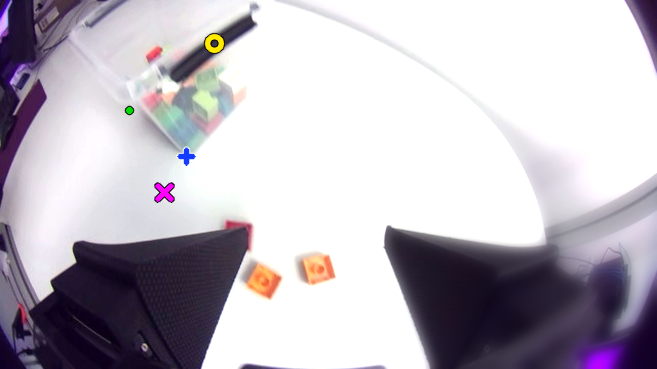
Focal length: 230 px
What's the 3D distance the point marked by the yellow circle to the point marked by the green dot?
about 272 millimeters
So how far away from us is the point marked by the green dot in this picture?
about 298 millimeters
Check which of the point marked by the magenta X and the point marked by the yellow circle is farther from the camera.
the point marked by the magenta X
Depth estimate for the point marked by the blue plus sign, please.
about 290 millimeters
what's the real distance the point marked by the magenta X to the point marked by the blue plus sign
about 59 millimeters
